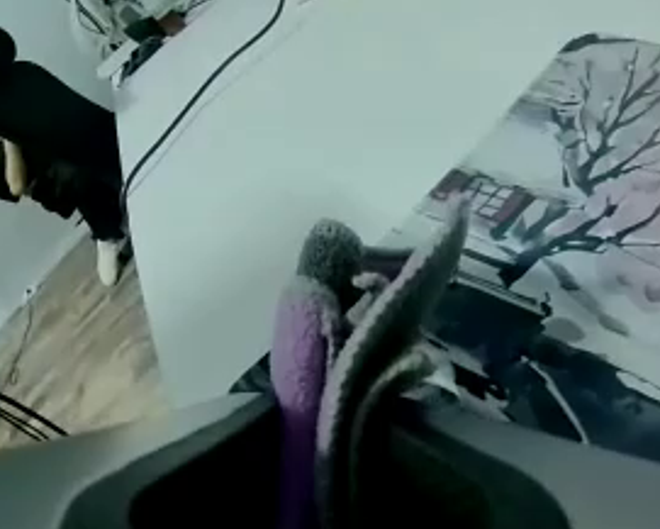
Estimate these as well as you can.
- Please compare the cloth located at x=300, y=432 and the spot at x=179, y=30 and say which is nearer to the camera.
- The cloth located at x=300, y=432
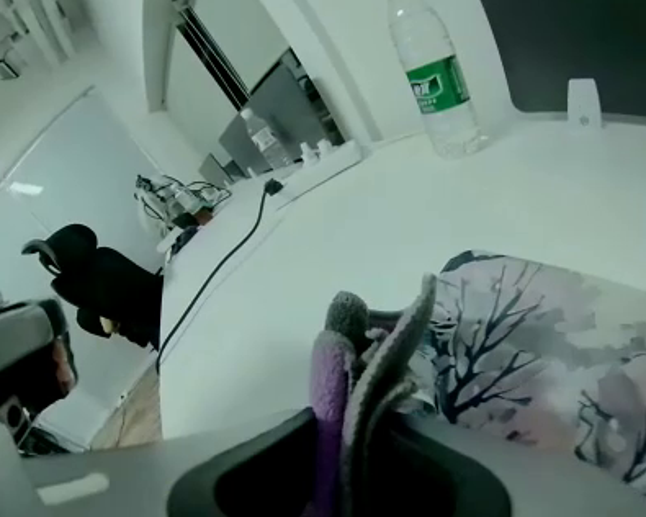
- Please compare the spot at x=533, y=274 and the spot at x=515, y=215 and say which is nearer to the camera.
- The spot at x=533, y=274
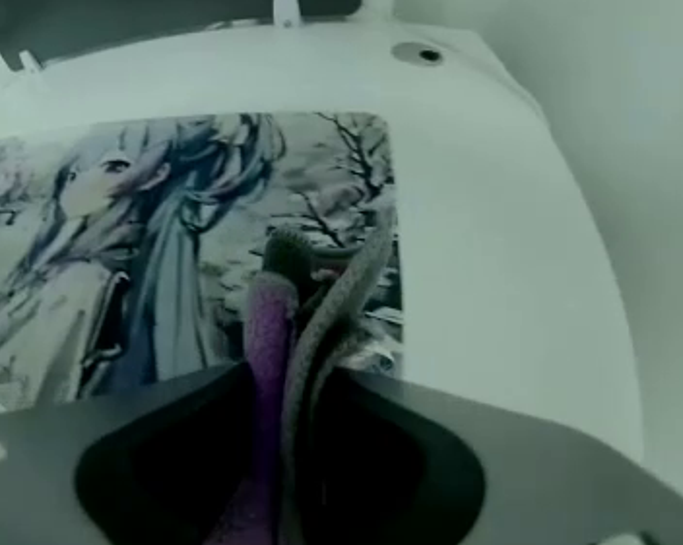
- Please compare the purple cloth located at x=268, y=328 and the spot at x=455, y=78 and say which is nearer to the camera.
- The purple cloth located at x=268, y=328
